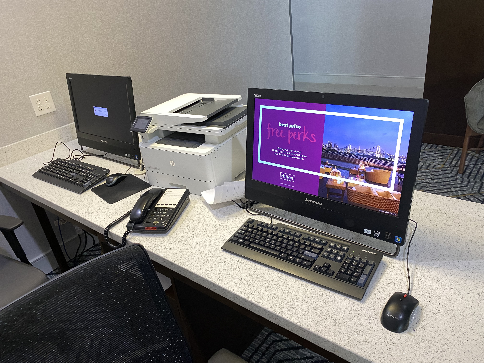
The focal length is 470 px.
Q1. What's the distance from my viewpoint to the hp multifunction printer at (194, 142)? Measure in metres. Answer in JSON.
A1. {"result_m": 1.64}

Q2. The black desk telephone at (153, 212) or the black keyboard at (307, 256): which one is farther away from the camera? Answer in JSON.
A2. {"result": "black desk telephone"}

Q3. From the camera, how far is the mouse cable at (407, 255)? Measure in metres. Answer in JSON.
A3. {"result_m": 1.24}

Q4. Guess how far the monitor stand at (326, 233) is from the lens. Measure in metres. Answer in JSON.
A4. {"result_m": 1.36}

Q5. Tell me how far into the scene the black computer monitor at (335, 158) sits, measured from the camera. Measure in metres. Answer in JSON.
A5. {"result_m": 1.26}

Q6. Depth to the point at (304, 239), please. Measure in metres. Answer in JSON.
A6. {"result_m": 1.30}

